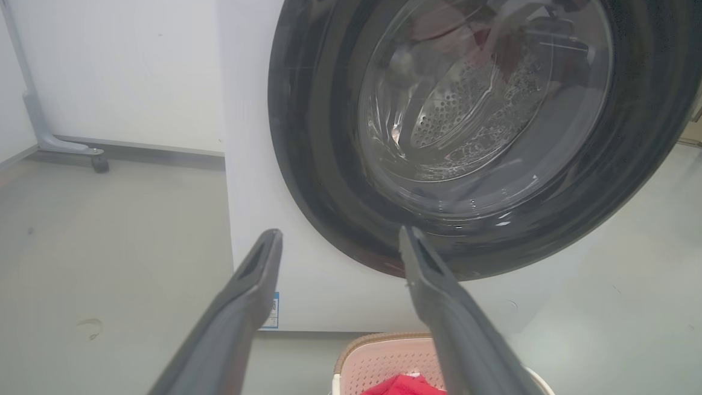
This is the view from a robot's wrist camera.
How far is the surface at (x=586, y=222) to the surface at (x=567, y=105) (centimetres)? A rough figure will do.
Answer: The surface at (x=586, y=222) and the surface at (x=567, y=105) sit about 14 centimetres from each other.
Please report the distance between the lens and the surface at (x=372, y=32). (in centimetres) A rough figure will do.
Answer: The surface at (x=372, y=32) lies at roughly 30 centimetres from the camera.
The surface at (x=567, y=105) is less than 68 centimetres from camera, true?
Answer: yes
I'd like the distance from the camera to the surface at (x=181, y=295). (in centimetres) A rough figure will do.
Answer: Relative to the camera, the surface at (x=181, y=295) sits at a depth of 62 centimetres.
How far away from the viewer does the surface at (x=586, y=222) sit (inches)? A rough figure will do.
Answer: From where the picture was taken, the surface at (x=586, y=222) is about 14 inches away.
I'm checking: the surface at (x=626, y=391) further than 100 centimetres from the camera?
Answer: no
